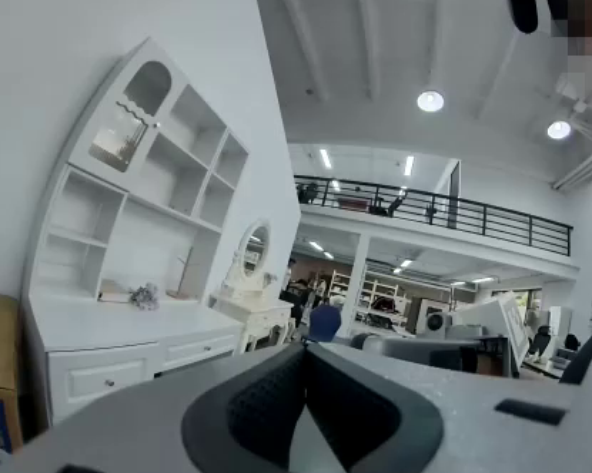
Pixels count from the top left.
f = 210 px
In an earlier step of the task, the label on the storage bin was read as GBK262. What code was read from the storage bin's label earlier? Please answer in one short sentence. The code read from the label was GBK262.
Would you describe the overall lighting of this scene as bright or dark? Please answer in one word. Bright
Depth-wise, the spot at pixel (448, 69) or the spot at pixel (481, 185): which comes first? spot at pixel (448, 69)
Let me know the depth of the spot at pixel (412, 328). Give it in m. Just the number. 2.44
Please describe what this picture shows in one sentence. The picture shows a wide-angle view from behind a dark gripper of a bright, high-ceilinged interior with a white desk and shelving unit on the left, an oval-mirrored vanity, and an upper level with a black railing.
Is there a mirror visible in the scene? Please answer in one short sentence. Yes, a mirror is visible.
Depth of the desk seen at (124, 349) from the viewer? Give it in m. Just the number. 0.54
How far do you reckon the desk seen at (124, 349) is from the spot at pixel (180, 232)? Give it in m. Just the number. 0.97
